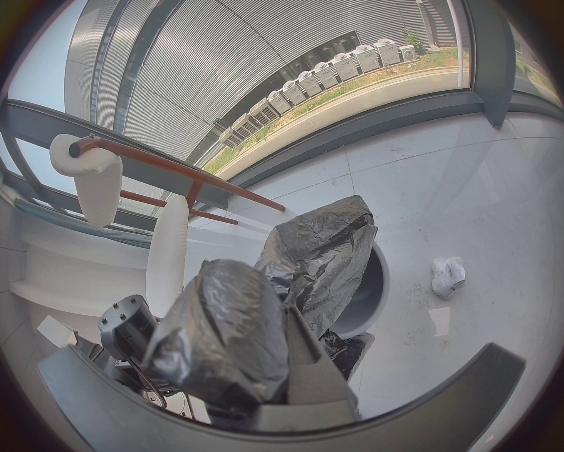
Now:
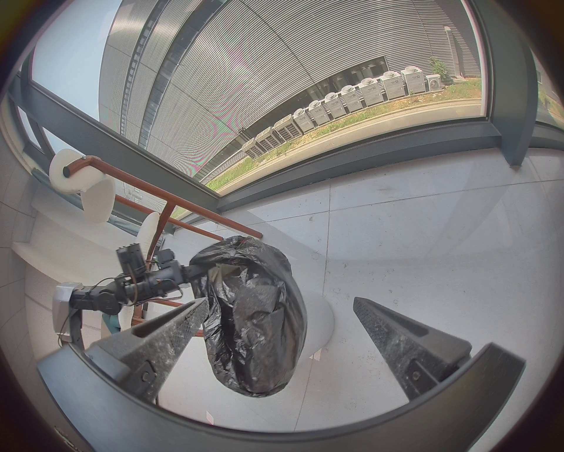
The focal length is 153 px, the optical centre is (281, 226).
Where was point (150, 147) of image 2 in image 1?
[146, 138]
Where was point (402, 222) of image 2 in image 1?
[416, 174]
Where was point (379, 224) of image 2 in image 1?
[398, 178]
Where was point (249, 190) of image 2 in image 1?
[259, 168]
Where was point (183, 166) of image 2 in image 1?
[184, 153]
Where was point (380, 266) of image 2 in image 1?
[407, 211]
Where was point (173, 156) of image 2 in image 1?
[173, 143]
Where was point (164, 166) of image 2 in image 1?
[163, 156]
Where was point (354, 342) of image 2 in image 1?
[400, 280]
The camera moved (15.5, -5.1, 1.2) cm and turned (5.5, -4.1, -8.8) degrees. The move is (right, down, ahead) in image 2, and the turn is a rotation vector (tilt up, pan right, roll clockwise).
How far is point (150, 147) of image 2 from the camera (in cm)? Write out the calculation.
Same point in image 1: (146, 138)
Lens distortion: too large to triangulate
Depth ≈ 62.5 cm
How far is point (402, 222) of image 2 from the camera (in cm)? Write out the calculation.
Same point in image 1: (416, 174)
Lens distortion: too large to triangulate
Depth ≈ 34.0 cm
